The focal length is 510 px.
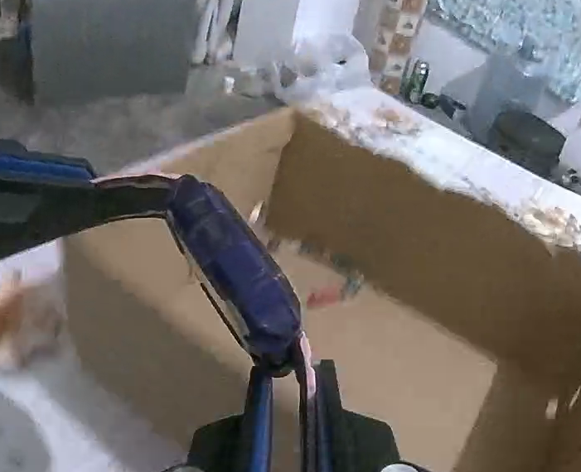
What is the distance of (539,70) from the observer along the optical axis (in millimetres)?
1818

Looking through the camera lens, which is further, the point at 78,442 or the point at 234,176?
the point at 234,176

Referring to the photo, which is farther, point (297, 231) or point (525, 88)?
point (525, 88)

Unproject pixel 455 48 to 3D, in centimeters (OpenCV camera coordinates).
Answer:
(73.1, -83.9, 207.6)

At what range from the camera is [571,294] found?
0.308 meters

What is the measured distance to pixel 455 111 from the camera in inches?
83.86

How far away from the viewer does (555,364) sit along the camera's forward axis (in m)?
0.331

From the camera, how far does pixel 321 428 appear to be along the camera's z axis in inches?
3.64

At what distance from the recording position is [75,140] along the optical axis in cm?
140.1

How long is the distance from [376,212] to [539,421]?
19.9 centimetres

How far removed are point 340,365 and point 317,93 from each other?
5.276 feet

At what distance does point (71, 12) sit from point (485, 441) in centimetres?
158.0

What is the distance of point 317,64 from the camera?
6.012 ft

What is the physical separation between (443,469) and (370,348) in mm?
104

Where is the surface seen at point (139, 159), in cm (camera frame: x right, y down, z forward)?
(-42.3, -21.7, 137.8)

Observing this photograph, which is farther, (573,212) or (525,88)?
(525,88)

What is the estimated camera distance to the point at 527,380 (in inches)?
13.66
